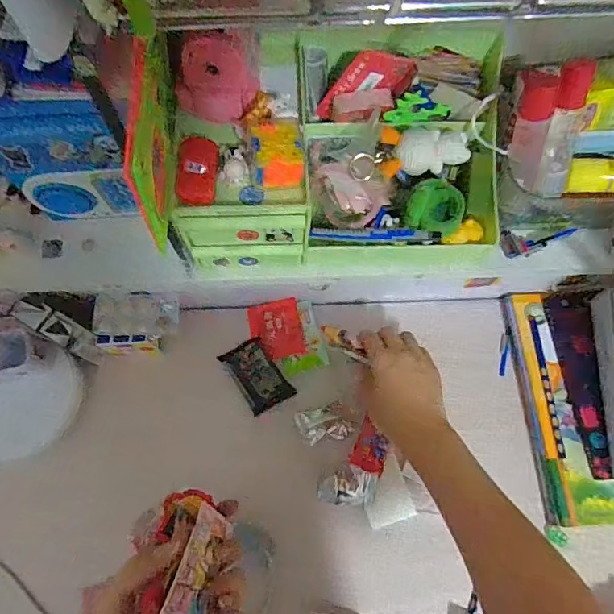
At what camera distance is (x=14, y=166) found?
0.37 m

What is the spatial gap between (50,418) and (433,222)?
459mm

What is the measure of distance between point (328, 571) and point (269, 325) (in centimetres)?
27.3

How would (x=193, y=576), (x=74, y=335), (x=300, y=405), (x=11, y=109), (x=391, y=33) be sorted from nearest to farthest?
(x=11, y=109), (x=193, y=576), (x=391, y=33), (x=74, y=335), (x=300, y=405)

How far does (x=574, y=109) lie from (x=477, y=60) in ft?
0.32

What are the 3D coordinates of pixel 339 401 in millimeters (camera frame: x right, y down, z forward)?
(37, 108, 529)

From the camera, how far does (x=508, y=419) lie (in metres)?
0.55

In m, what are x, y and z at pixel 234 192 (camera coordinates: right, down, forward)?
(-0.057, -0.090, 0.363)

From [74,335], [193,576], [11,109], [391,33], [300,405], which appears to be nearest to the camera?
[11,109]

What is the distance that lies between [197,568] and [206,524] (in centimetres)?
3.2

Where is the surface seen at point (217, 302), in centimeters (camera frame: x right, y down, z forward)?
(-10.4, -0.5, 53.9)

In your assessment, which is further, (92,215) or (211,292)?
(211,292)

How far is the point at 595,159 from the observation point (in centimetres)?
41.8

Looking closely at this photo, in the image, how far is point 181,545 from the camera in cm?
35.0

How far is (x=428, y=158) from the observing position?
0.41 metres

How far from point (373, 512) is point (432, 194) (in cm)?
33.4

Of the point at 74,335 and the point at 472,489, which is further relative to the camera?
the point at 74,335

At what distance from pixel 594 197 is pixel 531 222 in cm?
5.7

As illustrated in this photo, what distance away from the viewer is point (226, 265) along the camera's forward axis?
44.7 centimetres

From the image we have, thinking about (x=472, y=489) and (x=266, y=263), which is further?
(x=266, y=263)

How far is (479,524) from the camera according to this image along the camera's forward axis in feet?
1.15

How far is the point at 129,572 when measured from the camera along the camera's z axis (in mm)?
339

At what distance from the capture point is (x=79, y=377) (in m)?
0.52
